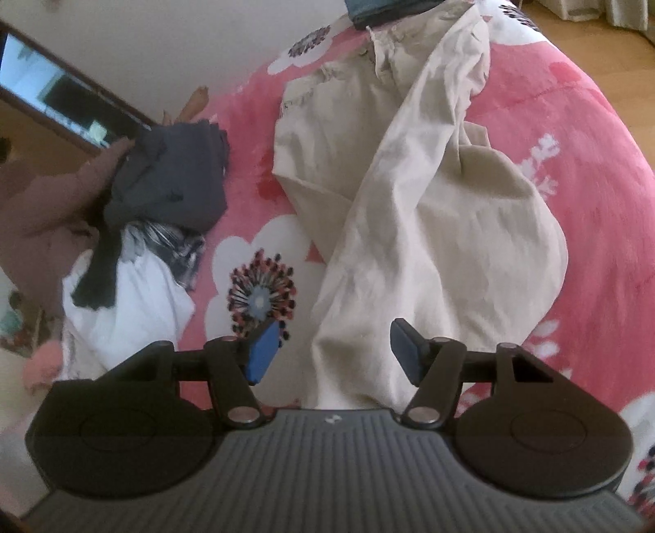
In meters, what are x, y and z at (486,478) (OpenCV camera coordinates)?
(0.027, 0.039, 0.039)

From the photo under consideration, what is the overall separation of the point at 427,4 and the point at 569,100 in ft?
1.100

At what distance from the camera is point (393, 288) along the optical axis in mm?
195

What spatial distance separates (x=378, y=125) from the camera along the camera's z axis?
37.8cm

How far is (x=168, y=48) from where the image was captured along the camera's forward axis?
122.5 cm

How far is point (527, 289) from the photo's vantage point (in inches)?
7.68

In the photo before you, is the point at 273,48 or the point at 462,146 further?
the point at 273,48

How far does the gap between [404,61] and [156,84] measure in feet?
5.966

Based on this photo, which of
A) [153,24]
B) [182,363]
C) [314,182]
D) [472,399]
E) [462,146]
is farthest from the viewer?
[153,24]

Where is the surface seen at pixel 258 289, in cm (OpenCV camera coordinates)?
(-10.4, 4.2, 41.2)

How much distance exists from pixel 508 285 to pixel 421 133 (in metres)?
0.139

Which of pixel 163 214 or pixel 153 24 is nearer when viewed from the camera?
pixel 163 214

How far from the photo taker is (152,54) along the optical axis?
1233 mm

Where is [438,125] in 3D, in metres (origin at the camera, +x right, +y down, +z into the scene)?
(0.092, -0.116, 0.238)

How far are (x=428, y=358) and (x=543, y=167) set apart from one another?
0.851 ft

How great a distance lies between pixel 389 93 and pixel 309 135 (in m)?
0.148

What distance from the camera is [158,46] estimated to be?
1.192 m

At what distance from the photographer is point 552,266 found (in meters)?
0.192

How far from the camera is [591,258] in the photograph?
7.69 inches

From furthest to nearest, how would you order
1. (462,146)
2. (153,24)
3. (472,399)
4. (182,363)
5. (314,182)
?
(153,24) > (314,182) > (462,146) > (472,399) > (182,363)

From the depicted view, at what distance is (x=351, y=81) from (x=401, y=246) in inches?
15.32

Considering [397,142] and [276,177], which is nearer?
[397,142]

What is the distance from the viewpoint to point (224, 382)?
70 millimetres
